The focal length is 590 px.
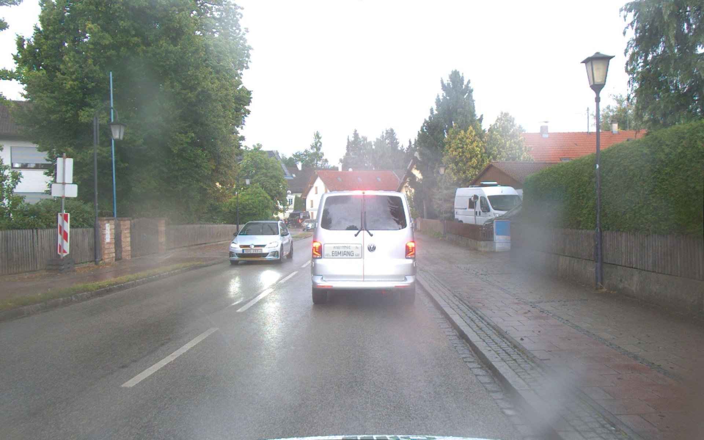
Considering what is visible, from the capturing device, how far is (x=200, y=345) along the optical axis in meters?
7.26

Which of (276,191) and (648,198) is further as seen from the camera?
(276,191)

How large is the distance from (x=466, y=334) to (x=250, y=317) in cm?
347

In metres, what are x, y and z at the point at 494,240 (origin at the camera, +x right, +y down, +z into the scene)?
(5.61, 0.95, 24.24)

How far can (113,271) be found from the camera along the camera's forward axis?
16277 mm

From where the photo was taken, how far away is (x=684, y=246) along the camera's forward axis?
838 cm

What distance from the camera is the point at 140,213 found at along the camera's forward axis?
2401cm

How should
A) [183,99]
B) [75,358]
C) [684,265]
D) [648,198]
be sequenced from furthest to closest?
1. [183,99]
2. [648,198]
3. [684,265]
4. [75,358]

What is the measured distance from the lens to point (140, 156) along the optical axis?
2461 cm

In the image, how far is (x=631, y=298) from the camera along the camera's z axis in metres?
9.68

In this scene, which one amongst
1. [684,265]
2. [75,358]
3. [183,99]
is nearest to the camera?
[75,358]

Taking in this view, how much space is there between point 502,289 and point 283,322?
181 inches

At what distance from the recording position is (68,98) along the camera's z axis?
22.4 metres

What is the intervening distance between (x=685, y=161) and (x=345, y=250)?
17.0 feet

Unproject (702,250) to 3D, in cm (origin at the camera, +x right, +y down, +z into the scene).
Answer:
(463, 44, 795)

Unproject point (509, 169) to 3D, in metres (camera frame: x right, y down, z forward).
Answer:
(8.24, -2.44, 32.18)

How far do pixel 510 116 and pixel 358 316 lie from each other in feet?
105

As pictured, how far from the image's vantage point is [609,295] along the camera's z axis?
10.3 meters

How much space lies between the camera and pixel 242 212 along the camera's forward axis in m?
55.6

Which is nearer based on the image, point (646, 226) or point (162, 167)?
point (646, 226)

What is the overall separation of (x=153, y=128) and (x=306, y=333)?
682 inches

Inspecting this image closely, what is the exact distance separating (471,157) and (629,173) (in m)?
28.5
